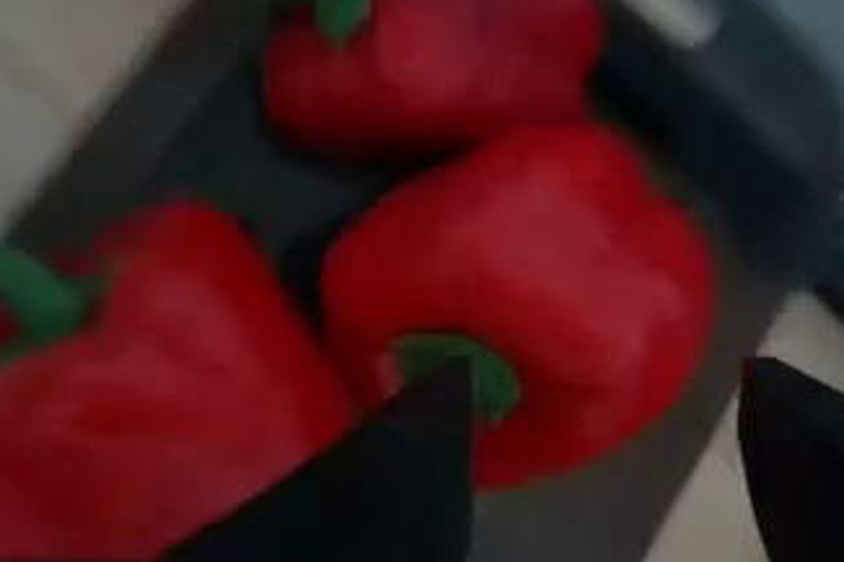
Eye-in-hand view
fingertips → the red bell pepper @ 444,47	3.7 in
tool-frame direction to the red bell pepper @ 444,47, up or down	up
